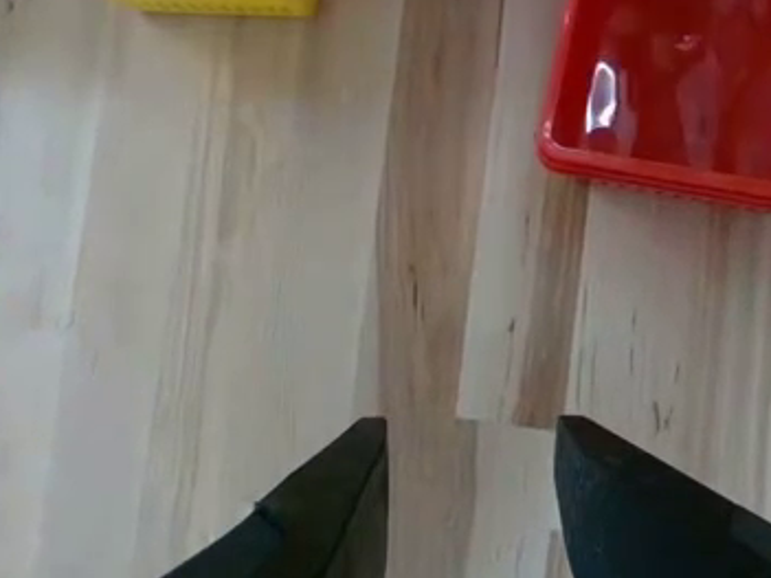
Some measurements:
Is the red basket @ <741, 60> within a radius of 100 mm around the gripper fingertips? Answer yes or no. Answer: no
